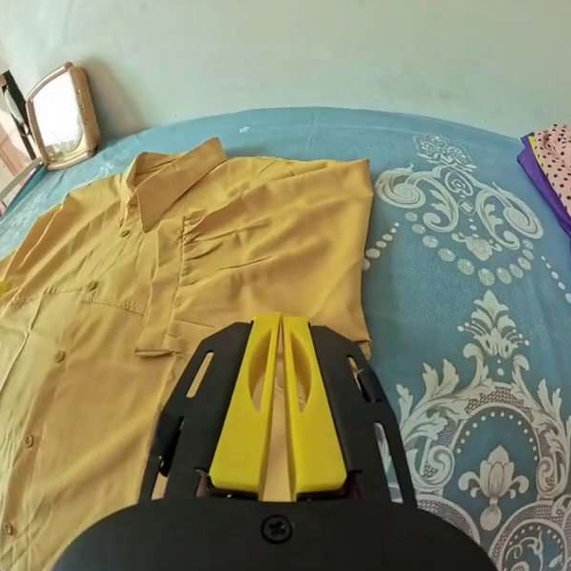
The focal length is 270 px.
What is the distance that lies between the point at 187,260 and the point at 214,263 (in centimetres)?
3.7

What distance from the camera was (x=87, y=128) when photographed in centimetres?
60.0

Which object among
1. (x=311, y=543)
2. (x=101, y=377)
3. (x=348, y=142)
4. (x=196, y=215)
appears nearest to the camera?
(x=311, y=543)

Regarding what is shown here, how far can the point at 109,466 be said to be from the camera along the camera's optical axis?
0.154 m

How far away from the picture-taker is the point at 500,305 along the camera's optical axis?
197mm

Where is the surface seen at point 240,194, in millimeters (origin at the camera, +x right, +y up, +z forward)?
(-55, 114, 323)

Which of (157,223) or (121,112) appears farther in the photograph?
(121,112)

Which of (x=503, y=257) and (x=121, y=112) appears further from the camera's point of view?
(x=121, y=112)

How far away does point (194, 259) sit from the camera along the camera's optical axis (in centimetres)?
28.1

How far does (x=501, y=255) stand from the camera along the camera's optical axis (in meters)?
0.230

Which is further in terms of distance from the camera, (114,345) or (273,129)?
(273,129)

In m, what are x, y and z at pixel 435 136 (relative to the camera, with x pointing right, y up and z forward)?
(0.269, 0.277, 0.404)

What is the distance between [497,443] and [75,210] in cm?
67.3

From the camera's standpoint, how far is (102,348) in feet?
0.745

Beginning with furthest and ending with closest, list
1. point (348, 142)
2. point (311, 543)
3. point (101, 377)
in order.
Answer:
1. point (348, 142)
2. point (101, 377)
3. point (311, 543)

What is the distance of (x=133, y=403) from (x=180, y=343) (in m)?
0.067

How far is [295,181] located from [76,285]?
322 mm

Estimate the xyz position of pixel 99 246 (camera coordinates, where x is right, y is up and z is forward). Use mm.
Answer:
(-278, 67, 344)

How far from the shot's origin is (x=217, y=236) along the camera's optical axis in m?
0.297

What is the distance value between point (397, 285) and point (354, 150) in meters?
0.259

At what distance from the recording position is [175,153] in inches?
18.98

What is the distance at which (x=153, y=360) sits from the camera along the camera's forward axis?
210mm
